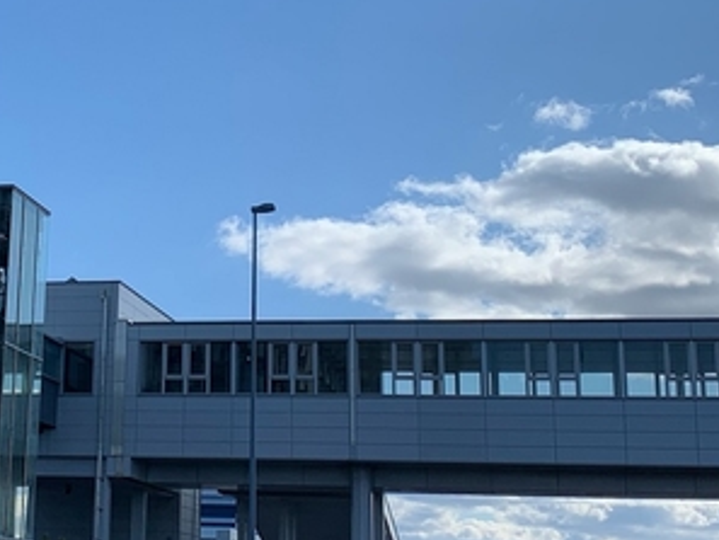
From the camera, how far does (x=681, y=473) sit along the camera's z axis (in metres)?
51.5

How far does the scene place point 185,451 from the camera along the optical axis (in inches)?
2029

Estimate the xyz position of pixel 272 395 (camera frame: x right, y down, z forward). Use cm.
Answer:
(-313, 442, 5171)

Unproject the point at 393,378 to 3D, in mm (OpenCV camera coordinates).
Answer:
(1058, 3722, 51231)

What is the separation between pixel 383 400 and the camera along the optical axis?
51.0m

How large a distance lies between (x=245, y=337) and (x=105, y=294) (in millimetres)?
5446

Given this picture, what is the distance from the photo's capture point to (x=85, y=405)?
5170 cm

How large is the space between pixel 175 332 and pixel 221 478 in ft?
18.2

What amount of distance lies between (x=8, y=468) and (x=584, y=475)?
2036cm

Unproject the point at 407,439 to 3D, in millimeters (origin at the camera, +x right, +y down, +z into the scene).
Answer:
(1520, 5713, 50666)

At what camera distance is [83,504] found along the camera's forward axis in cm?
6111

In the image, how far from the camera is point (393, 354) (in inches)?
2020

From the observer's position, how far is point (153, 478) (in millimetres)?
53294

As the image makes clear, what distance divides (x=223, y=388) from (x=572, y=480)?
41.2 ft

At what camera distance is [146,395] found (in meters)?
52.1

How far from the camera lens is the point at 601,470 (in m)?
51.6
